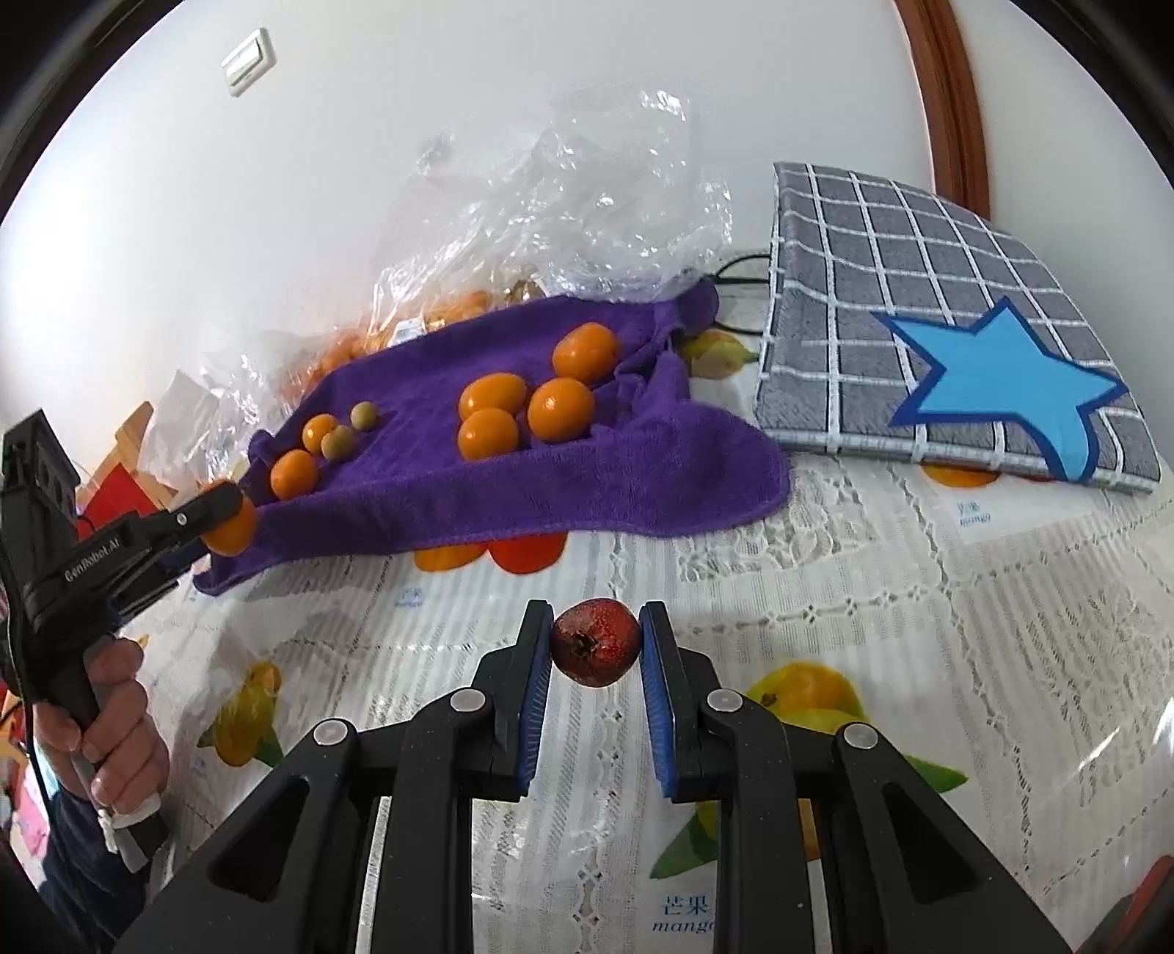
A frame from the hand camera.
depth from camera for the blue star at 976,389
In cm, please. The distance between the lens and the blue star at 976,389 is 15 cm.
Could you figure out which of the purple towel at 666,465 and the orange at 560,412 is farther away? Between the orange at 560,412 and the purple towel at 666,465, the one that lies farther from the camera is the orange.
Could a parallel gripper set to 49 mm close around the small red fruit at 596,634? yes
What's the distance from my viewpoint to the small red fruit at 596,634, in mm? The distance between the lens and the small red fruit at 596,634 is 105 mm.
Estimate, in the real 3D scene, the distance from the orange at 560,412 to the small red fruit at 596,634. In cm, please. Between the orange at 560,412 and the small red fruit at 596,634, the distance is 14 cm.
